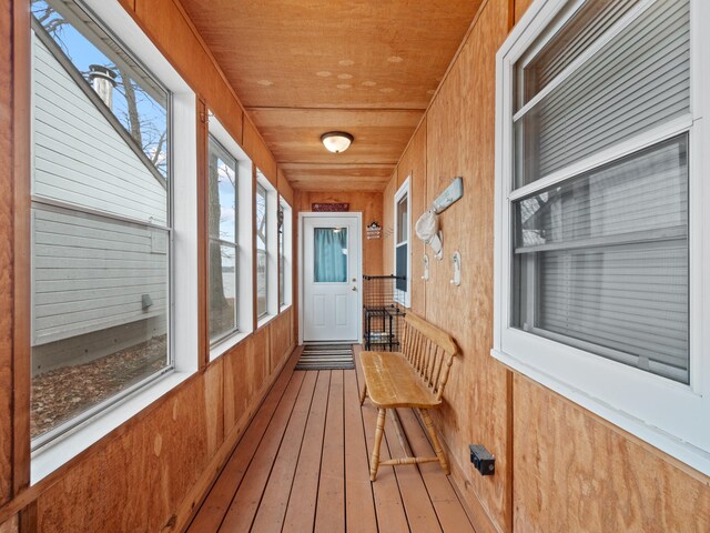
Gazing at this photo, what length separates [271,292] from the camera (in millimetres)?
3635

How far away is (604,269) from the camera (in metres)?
0.91

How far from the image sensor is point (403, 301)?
355 centimetres

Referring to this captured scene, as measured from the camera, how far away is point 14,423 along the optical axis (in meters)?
0.77

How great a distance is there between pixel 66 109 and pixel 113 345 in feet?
2.64

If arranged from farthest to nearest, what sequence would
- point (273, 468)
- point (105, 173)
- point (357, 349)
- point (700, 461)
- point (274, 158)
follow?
point (357, 349) > point (274, 158) > point (273, 468) > point (105, 173) > point (700, 461)

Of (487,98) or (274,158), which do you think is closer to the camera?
(487,98)

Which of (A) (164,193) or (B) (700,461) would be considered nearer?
(B) (700,461)

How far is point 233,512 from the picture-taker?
1569mm

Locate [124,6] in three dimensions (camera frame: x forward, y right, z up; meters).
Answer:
(1.10, -0.78, 0.88)

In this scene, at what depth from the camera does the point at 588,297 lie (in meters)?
0.96

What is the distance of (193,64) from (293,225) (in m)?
3.15

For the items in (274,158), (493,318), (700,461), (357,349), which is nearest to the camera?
(700,461)

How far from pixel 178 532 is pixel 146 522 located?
0.87 feet

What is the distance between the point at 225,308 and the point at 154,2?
1.66 meters

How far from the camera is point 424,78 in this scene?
2.02 meters

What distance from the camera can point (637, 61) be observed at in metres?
0.80

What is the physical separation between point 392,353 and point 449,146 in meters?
1.73

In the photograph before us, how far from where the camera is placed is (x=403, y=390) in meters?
2.00

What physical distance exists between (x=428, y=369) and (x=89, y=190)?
6.54 feet

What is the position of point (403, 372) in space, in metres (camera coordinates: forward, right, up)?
(2.34, 0.35, -0.77)

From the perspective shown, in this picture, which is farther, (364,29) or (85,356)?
(364,29)

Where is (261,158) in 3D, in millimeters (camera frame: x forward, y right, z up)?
(2955, -856, 987)
